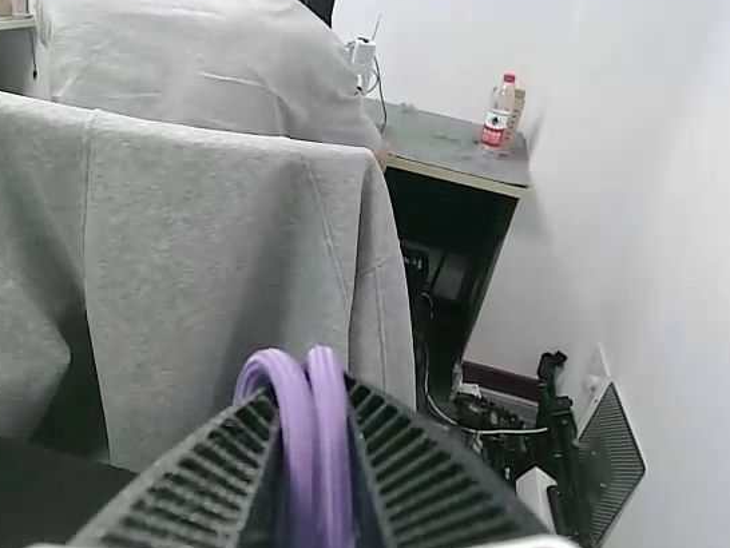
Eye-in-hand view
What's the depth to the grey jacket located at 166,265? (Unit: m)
0.59 metres
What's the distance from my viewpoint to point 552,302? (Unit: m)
1.70 metres
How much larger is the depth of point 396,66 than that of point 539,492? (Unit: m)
0.59 metres
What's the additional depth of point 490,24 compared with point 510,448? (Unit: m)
0.26 metres
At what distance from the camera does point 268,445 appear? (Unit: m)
0.10 metres
